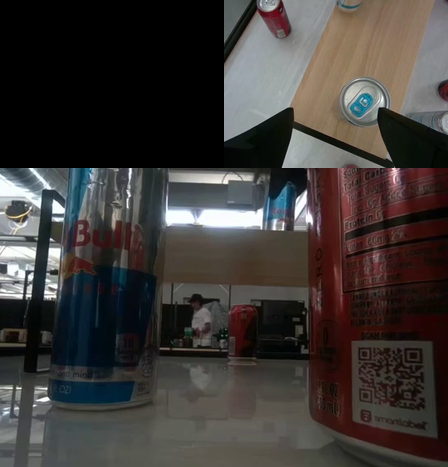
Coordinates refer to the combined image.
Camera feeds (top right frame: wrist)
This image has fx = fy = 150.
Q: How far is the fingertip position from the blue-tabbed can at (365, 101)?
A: I estimate 6 cm.
